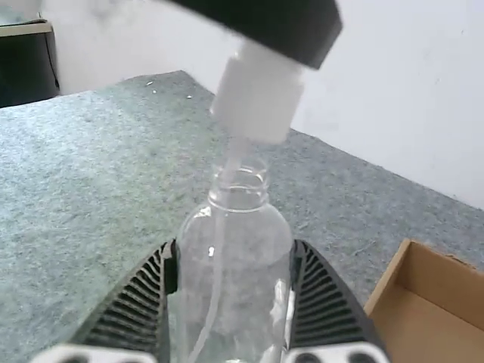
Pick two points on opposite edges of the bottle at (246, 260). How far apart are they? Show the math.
True size: about 4.0 cm
Edge pixels: (178, 259), (289, 261)
Apparent size = sqrt((289 - 178)^2 + (261 - 259)^2) = 111 px
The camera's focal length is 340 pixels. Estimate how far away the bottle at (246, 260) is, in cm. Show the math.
Distance = focal length * true size / apparent size = 340 * 4.0 / 111 = 12.3 cm
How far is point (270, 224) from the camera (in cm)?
11.8
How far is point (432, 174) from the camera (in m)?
0.517
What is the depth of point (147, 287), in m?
0.103
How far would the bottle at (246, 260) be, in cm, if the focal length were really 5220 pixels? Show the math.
Distance = focal length * true size / apparent size = 5220 * 4.0 / 111 = 188.1 cm
